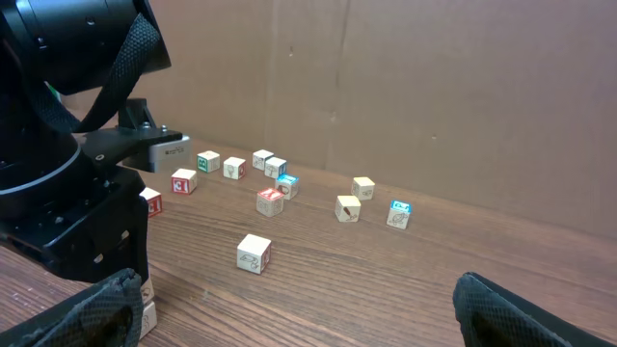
**Estimate how far the pale wooden cube at (254, 247) sits to the left or right of the gripper tips.**
For the pale wooden cube at (254, 247): 0.061 m to the left.

**What left-right shift would put the TCP in line with the red-lettered cube at (185, 176)?**
Roughly 0.193 m to the left.

**depth from camera for the pale wooden cube at (254, 247)**
Depth: 0.358 m.

**what's the forward distance to the red-lettered cube at (185, 176) from the fingertips along the gripper's pointing direction**
0.374 m or so.

